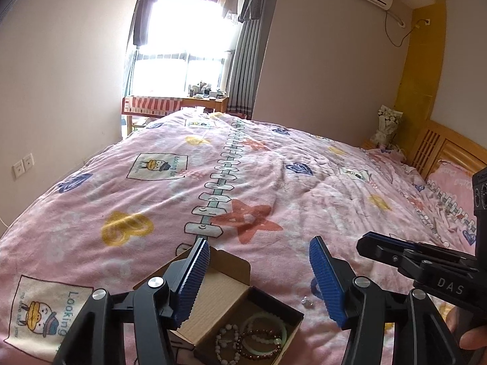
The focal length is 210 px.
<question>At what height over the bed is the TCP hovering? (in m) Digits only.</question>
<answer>0.223</answer>
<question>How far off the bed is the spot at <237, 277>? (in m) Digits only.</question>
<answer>0.023</answer>
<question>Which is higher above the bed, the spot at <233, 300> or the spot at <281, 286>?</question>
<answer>spot at <233, 300></answer>
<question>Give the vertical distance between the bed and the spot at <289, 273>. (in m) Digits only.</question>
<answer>0.000</answer>
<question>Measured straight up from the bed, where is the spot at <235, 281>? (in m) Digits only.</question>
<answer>0.021</answer>
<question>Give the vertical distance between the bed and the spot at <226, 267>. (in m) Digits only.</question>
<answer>0.023</answer>
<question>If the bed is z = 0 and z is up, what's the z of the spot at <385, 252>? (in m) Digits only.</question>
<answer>0.231</answer>
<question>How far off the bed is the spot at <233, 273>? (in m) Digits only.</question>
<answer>0.023</answer>
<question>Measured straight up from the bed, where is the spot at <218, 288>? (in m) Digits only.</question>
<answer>0.018</answer>
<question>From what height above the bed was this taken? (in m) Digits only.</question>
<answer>0.320</answer>
